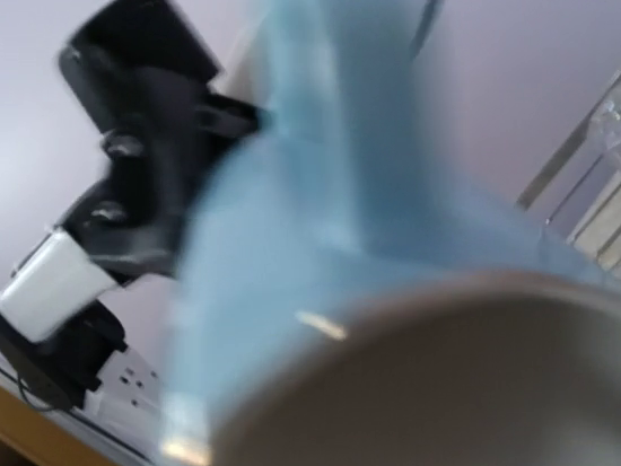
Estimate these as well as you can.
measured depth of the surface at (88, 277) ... 0.380 meters
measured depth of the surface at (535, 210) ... 0.665 meters
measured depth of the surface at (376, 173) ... 0.149 meters
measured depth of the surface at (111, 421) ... 0.499 meters
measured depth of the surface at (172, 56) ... 0.260 meters
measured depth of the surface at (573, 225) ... 0.660 meters
